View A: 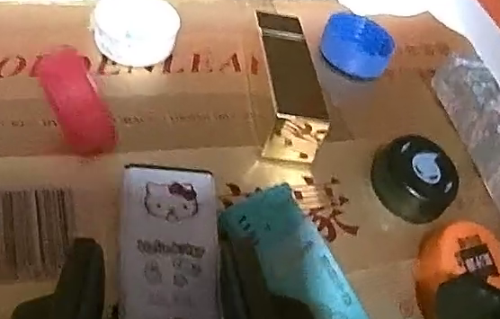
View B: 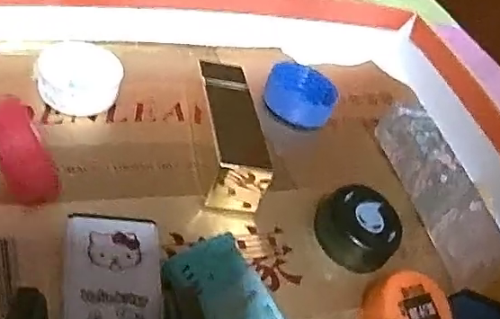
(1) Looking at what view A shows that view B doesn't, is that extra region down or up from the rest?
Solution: Down.
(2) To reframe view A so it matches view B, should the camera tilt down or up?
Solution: Up.
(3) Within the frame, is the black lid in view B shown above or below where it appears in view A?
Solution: Below.
